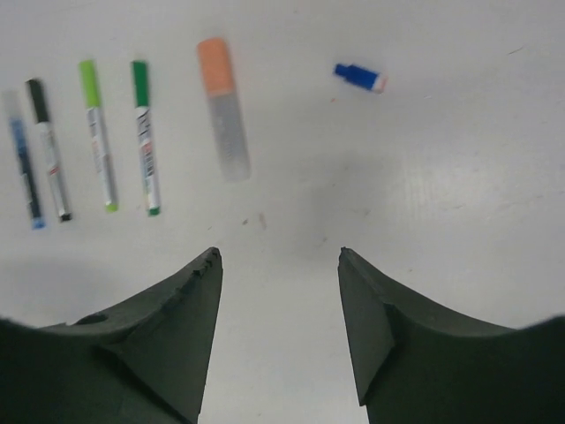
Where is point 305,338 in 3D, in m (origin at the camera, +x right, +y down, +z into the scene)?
(0.019, 0.114, 0.313)

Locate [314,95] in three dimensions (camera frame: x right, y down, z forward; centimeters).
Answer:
(2.5, -9.7, 28.0)

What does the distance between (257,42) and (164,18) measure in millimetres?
89

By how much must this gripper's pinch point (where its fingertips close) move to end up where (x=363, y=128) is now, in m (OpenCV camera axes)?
(0.065, -0.086, 0.126)

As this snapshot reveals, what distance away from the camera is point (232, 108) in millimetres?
285

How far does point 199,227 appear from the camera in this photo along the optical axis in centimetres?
32.2

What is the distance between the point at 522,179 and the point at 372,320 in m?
0.230

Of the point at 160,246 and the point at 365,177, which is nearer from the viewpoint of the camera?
the point at 365,177

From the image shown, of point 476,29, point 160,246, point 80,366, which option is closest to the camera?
point 80,366

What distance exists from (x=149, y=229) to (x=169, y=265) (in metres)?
0.040

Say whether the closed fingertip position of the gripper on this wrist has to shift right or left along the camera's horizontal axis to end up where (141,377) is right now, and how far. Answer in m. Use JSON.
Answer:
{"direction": "left", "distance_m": 0.025}

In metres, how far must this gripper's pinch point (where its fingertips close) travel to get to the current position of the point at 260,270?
0.169

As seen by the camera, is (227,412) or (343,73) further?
(227,412)

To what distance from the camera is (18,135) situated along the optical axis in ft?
1.149

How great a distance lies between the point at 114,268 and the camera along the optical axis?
0.351 m

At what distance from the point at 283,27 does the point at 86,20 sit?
0.190 meters

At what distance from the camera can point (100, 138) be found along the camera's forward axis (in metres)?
0.324

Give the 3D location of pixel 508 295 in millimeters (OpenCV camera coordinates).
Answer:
(177, 64, 268)

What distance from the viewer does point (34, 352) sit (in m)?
0.041

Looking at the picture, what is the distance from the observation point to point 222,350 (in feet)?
1.100

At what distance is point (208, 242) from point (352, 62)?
7.83 inches

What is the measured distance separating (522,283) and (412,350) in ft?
0.844

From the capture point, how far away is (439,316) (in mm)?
77

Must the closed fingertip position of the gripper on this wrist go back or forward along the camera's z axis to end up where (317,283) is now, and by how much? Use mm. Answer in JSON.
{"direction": "forward", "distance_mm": 154}

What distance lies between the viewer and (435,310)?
8.2 centimetres

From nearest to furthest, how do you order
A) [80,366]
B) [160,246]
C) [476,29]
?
1. [80,366]
2. [476,29]
3. [160,246]
